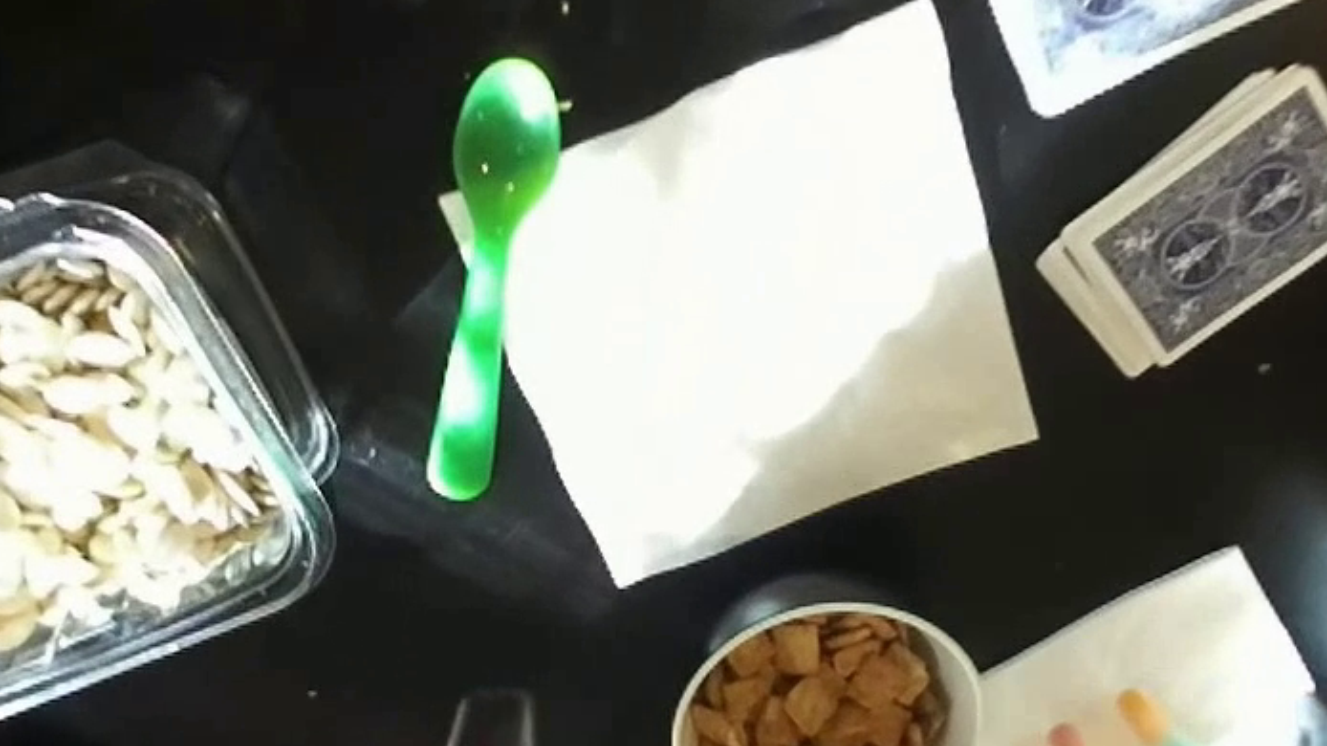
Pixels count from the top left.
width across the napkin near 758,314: 7 in.
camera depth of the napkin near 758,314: 19 in.
